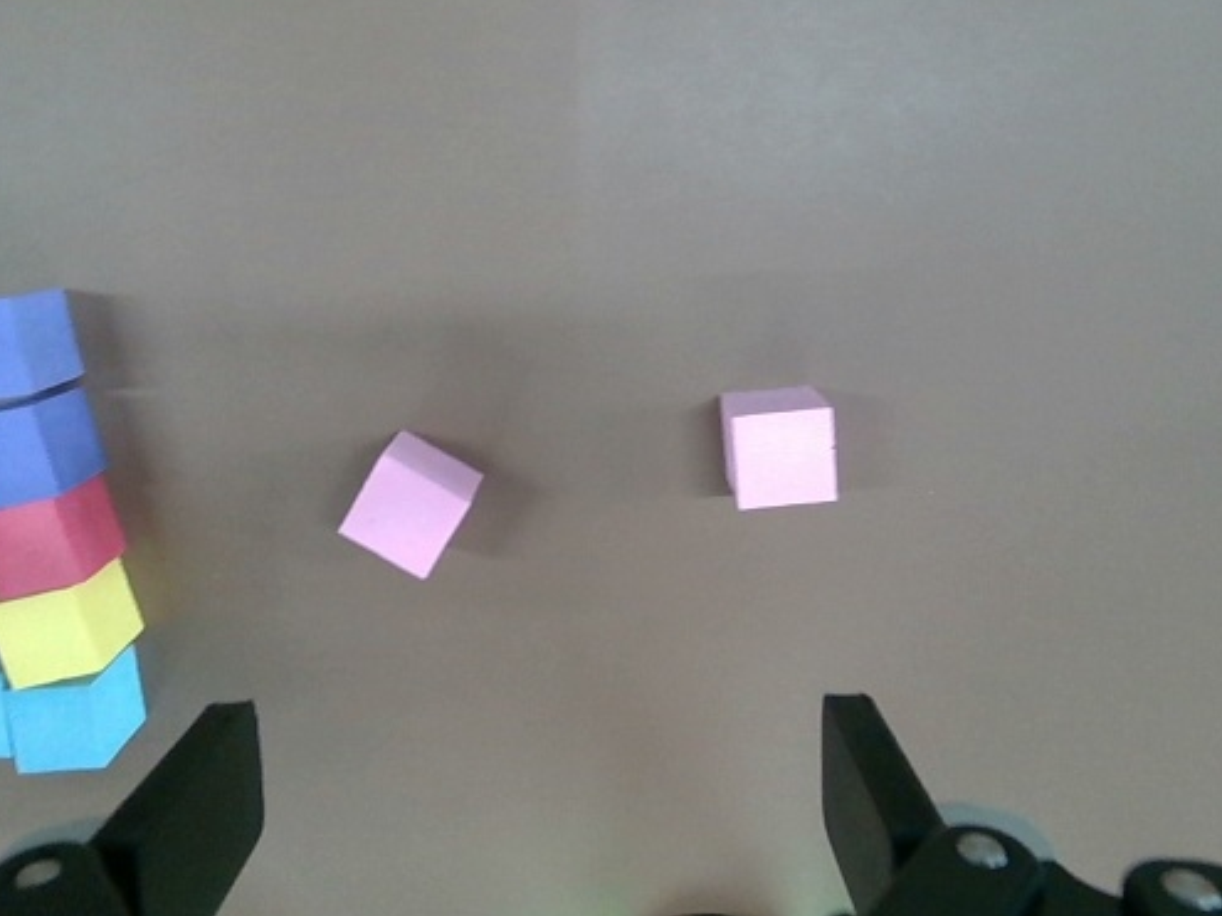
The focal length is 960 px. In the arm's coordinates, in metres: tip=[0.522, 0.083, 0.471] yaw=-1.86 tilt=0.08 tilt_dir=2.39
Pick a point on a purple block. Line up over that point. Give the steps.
Purple block: at (415, 497)
Where the gripper would land: (606, 325)
Error right in the image ~ -0.119 m
Error up in the image ~ -0.099 m
Image right, in the arm's axes = (cos(yaw), sin(yaw)) = (cos(-1.86), sin(-1.86)) = (-0.285, -0.958)
Image up, in the arm's axes = (-sin(yaw), cos(yaw)) = (0.958, -0.285)
Move = error right * image right + error up * image up = -0.119 * (-0.285, -0.958) + (-0.099) * (0.958, -0.285) = (-0.061, 0.142) m
New position = tip + move = (0.522, 0.083) + (-0.061, 0.142) = (0.461, 0.225) m
Length of the move = sqrt((-0.061)**2 + 0.142**2) = 0.155 m
Already lined up (within 0.02 m)? 0.155 >= 0.02, so no
